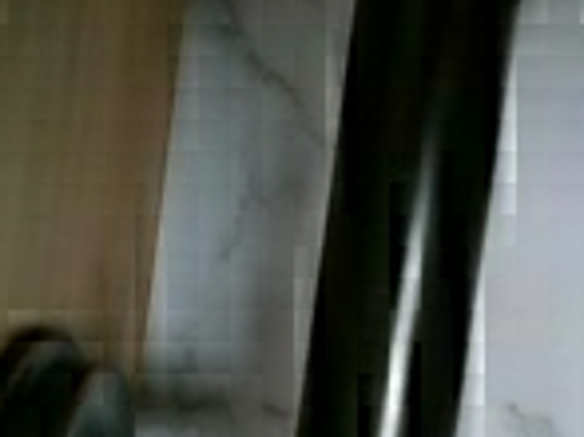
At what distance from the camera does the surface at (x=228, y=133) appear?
The surface at (x=228, y=133) sits about 0.230m away.
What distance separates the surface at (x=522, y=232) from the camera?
Its depth is about 0.233m.
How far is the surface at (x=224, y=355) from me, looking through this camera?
The camera is 0.229m from the surface at (x=224, y=355).
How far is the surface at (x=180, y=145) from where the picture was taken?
It's about 0.231m away.
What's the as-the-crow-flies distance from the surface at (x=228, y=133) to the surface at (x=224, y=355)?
~0.041m
